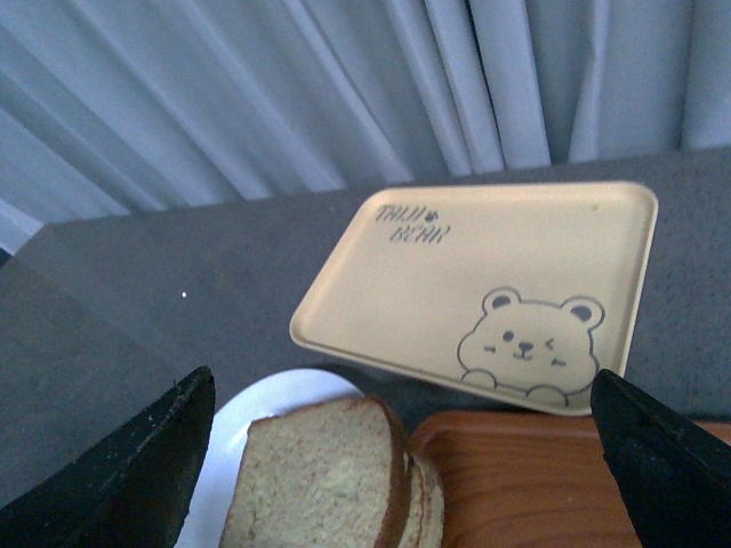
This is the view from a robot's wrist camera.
Operator: What's the approach distance from the fingertips to the plate at pixel (496, 291)? Report lengths in cm. Write numbers in words.
Robot: twenty-six centimetres
Operator: gap between jaw tips and the wooden tray at pixel (529, 482)? Report lengths in cm. Write numbers in words.
Robot: twenty-three centimetres
Operator: In the photo, does the plate at pixel (496, 291) appear to the left of the hand?
Robot: no
